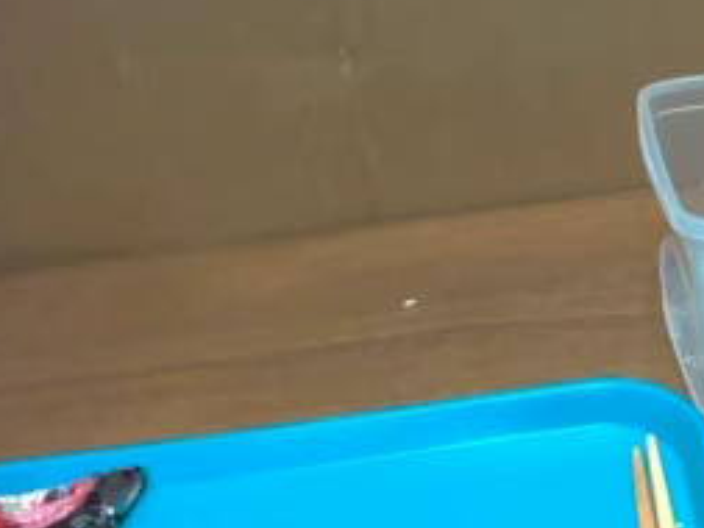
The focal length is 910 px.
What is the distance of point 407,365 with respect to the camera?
48.4 centimetres

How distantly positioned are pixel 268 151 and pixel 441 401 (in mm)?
290

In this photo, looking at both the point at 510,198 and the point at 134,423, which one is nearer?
the point at 134,423

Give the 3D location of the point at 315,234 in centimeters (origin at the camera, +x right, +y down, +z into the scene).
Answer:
(-2.2, -2.1, 66.7)

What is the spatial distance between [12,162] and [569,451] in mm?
481

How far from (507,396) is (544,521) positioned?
0.237 ft

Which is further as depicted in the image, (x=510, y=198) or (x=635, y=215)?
(x=510, y=198)

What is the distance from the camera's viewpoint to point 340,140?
25.07 inches

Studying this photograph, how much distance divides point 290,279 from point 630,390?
10.87 inches

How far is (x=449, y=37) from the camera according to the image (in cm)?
58.3

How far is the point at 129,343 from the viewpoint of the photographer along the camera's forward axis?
58.6 centimetres

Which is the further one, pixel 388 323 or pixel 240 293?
pixel 240 293

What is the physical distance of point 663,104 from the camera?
45.1 centimetres

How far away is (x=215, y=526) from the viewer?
1.329 feet

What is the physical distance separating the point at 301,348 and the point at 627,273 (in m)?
0.19

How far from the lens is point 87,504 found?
1.411ft

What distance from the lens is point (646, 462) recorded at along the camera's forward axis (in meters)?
0.36

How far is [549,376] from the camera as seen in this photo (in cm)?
43.9

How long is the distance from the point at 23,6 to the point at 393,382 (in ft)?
1.19

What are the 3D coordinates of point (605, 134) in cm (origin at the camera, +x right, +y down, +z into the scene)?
(17.2, -8.8, 59.3)

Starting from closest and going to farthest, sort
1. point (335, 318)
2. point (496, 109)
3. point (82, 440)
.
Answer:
point (82, 440), point (335, 318), point (496, 109)

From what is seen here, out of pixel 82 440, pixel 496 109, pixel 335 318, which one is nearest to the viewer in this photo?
pixel 82 440

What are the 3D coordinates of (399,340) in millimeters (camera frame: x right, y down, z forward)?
(28, 42, 506)
